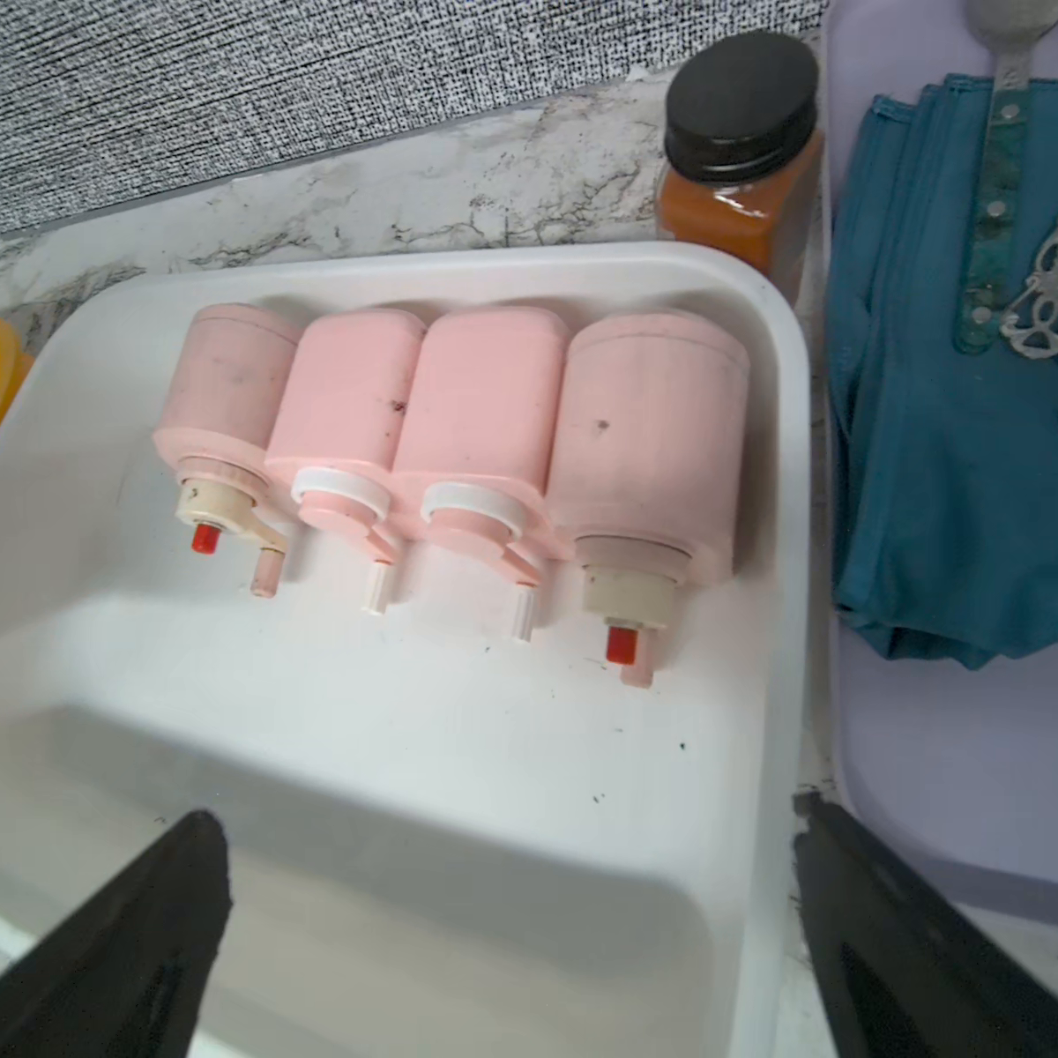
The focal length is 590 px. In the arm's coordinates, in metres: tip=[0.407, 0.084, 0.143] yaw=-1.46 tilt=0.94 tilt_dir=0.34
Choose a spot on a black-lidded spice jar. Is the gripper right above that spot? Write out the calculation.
Black-lidded spice jar: at (735, 158)
Spot straight below the gripper: (622, 832)
Gap right in the picture ≈ 0.060 m
Gap up in the picture ≈ 0.170 m
Picture right, in the arm's axes = (cos(yaw), sin(yaw)) = (cos(-1.46), sin(-1.46)) = (0.111, -0.994)
Picture up, in the arm's axes = (-sin(yaw), cos(yaw)) = (0.994, 0.111)
Move = gap right × picture right + gap up × picture up = 0.060 × (0.111, -0.994) + 0.170 × (0.994, 0.111) = (0.176, -0.041) m
Goal = tip + move = (0.407, 0.084) + (0.176, -0.041) = (0.583, 0.043) m
Length of the move = √(0.176² + (-0.041)²) = 0.181 m
Lined up (within 0.02 m)? 0.181 ≥ 0.02, so no
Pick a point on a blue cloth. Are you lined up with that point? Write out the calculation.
Blue cloth: at (1009, 460)
Spot straight below the gripper: (622, 832)
Gap right in the picture ≈ 0.136 m
Gap up in the picture ≈ 0.104 m
Picture right, in the arm's axes = (cos(yaw), sin(yaw)) = (cos(-1.46), sin(-1.46)) = (0.111, -0.994)
Picture up, in the arm's axes = (-sin(yaw), cos(yaw)) = (0.994, 0.111)
Move = gap right × picture right + gap up × picture up = 0.136 × (0.111, -0.994) + 0.104 × (0.994, 0.111) = (0.118, -0.124) m
Goal = tip + move = (0.407, 0.084) + (0.118, -0.124) = (0.525, -0.040) m
Length of the move = √(0.118² + (-0.124)²) = 0.171 m
Lined up (within 0.02 m)? 0.171 ≥ 0.02, so no
